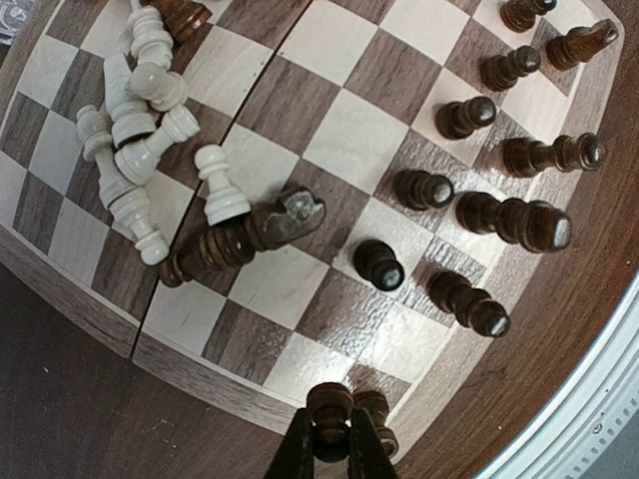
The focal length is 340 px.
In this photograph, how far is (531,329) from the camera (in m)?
0.168

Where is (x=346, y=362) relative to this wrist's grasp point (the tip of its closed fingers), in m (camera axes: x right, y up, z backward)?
(0.007, 0.005, -0.043)

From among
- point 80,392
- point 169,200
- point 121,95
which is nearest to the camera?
point 121,95

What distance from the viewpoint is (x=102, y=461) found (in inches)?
6.76

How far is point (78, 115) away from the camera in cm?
9.8

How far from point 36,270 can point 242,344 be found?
11.0 centimetres

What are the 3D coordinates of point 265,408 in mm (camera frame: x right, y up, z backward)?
(-29, -72, -138)

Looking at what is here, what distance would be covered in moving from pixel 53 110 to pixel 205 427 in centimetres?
18.4

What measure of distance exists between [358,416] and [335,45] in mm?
127

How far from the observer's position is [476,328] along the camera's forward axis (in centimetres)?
9.9

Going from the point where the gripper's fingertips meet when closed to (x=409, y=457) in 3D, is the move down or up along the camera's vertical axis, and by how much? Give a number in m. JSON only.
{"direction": "down", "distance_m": 0.078}

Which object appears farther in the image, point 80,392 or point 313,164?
point 80,392

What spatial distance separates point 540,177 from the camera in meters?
0.127

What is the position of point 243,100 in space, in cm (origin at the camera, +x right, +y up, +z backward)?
(-3.2, 5.5, -11.4)

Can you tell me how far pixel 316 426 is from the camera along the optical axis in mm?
88

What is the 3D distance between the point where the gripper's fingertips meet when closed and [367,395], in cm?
4.9

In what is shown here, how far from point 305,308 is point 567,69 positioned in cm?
16.3

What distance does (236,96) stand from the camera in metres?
0.113

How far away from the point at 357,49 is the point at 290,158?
0.050 metres

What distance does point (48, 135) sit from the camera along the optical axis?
0.110 m

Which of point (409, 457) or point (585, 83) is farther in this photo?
point (409, 457)

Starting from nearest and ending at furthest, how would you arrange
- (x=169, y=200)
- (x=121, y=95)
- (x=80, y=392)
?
1. (x=121, y=95)
2. (x=169, y=200)
3. (x=80, y=392)

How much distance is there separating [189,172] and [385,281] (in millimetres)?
82

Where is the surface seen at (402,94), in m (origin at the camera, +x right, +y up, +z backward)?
(0.028, 0.059, -0.117)

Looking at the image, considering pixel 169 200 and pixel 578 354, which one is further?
pixel 578 354

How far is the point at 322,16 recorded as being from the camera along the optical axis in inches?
4.29

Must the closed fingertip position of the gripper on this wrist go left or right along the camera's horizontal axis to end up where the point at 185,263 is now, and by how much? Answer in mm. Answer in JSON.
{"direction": "left", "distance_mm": 52}
